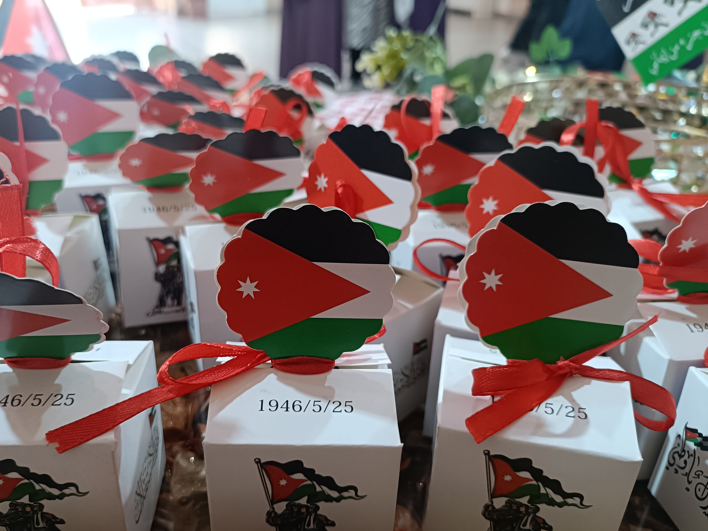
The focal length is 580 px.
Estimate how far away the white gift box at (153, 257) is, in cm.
32.8
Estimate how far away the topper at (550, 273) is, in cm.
17.5
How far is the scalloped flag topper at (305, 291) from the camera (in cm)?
16.7
